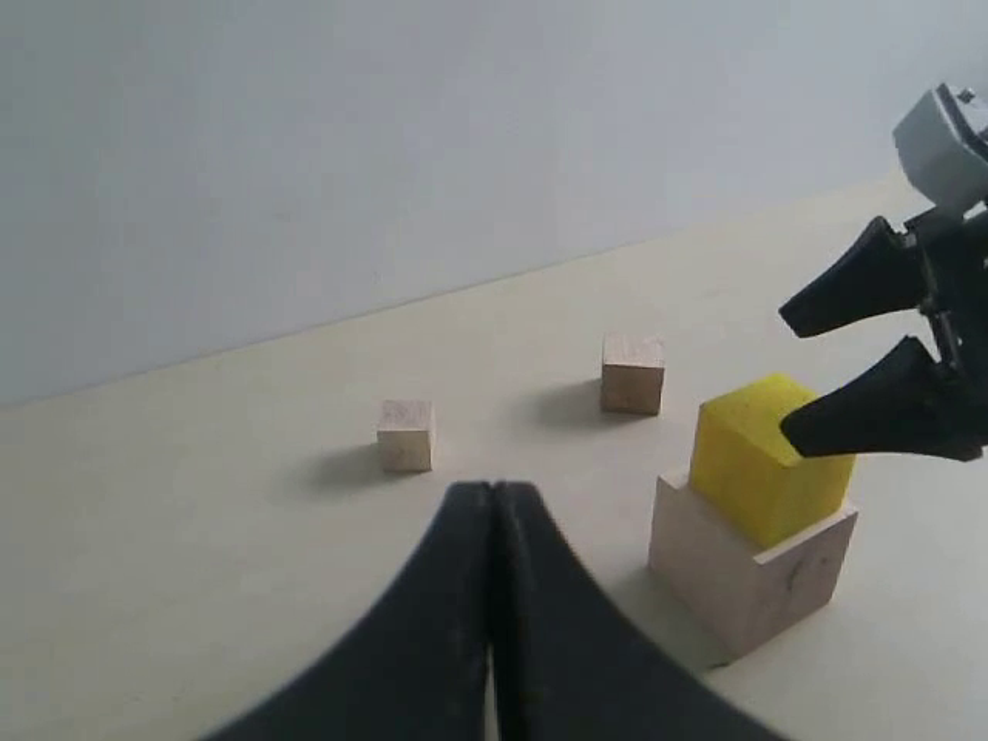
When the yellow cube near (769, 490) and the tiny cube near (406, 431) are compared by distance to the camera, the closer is the yellow cube.
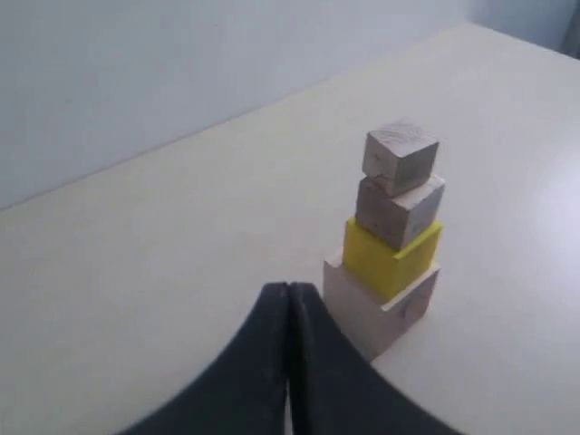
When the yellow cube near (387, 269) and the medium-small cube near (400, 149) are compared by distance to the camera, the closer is the medium-small cube.
